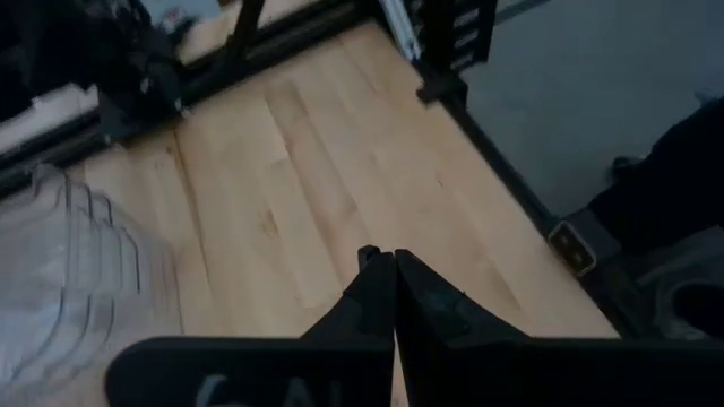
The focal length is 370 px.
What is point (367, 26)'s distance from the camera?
0.546 m

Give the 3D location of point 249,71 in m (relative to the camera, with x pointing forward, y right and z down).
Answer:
(0.544, -0.172, -0.202)

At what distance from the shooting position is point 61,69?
0.409m

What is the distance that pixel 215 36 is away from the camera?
58.9cm

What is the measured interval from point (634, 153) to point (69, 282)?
1445mm

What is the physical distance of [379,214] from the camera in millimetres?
406

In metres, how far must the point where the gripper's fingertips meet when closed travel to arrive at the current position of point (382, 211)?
0.298

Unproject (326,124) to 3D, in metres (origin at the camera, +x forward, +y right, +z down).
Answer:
(0.481, -0.051, -0.108)

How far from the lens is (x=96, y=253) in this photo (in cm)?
32.2

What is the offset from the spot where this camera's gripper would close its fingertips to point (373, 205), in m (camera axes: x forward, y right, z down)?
(0.304, 0.000, -0.021)

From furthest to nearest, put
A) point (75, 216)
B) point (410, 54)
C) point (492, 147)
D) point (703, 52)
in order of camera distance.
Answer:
point (703, 52) > point (410, 54) > point (492, 147) > point (75, 216)

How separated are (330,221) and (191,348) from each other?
1.248 feet

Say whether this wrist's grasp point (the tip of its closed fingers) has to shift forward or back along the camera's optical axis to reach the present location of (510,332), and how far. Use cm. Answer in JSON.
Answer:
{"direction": "back", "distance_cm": 4.8}

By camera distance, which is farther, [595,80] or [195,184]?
[595,80]

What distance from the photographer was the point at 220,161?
488 mm

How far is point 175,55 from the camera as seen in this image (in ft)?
1.865

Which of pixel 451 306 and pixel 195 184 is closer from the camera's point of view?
pixel 451 306

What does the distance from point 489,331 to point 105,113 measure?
619mm

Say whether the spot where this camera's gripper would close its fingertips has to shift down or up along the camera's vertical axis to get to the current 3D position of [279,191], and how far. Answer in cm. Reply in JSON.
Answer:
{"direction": "up", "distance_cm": 3.8}

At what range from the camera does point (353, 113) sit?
0.482 m

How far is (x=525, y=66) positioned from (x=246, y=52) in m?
1.215

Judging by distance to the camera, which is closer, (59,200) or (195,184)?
(59,200)

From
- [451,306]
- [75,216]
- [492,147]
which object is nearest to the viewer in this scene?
[451,306]

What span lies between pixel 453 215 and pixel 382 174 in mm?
96

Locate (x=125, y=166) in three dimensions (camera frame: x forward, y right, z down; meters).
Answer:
(0.511, -0.338, -0.057)

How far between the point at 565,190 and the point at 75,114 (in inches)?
49.19

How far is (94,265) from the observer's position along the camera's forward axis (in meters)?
0.316
